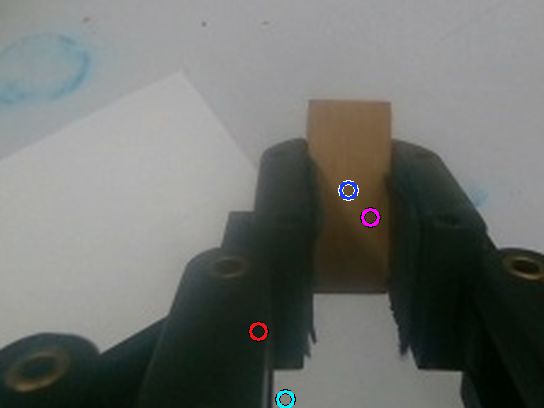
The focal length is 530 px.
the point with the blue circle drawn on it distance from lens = 99 mm
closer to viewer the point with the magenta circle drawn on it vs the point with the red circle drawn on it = the point with the red circle drawn on it
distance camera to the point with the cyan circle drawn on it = 181 mm
